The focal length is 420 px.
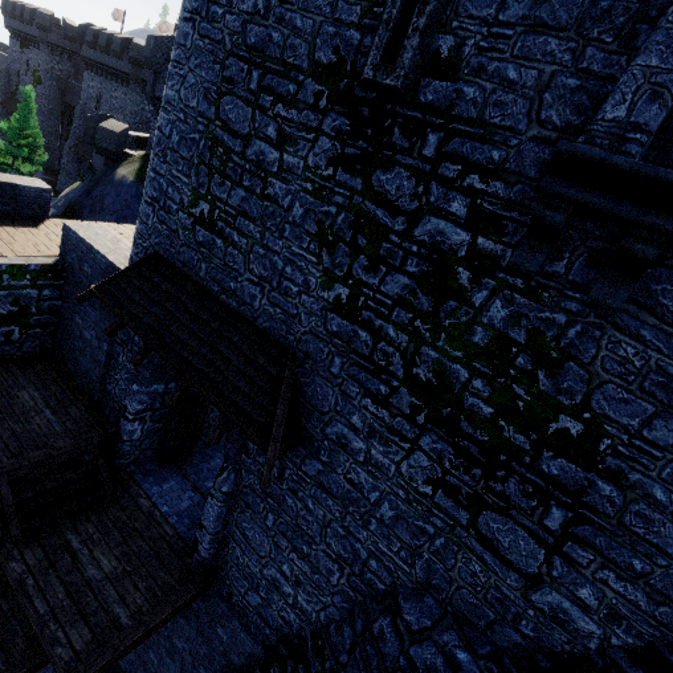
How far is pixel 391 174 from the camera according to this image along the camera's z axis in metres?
5.89

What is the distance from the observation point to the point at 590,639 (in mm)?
5432

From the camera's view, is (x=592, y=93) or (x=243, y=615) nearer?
(x=592, y=93)

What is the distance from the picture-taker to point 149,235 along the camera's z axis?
9.12 m

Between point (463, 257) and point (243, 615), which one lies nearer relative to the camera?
point (463, 257)

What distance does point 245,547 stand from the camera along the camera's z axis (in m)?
8.72

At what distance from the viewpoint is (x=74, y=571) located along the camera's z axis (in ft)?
27.3

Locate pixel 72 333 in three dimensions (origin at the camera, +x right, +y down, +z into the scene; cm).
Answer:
(-726, -12, 1139)

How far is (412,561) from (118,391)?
26.3 ft

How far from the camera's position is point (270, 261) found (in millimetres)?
7317

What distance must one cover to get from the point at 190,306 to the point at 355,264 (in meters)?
3.73

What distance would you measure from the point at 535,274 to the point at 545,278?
0.22 metres

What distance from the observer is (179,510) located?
1033 centimetres

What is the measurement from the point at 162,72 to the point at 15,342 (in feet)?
67.5

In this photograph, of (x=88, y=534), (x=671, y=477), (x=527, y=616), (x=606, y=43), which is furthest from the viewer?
(x=88, y=534)

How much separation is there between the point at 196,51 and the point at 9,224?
8.37 meters

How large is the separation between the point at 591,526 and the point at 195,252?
7.69 metres

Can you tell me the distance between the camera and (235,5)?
22.8 feet

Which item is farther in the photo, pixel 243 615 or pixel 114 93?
pixel 114 93

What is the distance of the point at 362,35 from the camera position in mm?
5803

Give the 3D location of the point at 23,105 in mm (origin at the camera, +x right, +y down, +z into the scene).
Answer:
(-20774, -15349, 26466)

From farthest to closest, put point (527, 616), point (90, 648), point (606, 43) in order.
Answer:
1. point (90, 648)
2. point (527, 616)
3. point (606, 43)

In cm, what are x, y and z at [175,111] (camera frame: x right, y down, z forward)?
(-323, -451, 812)
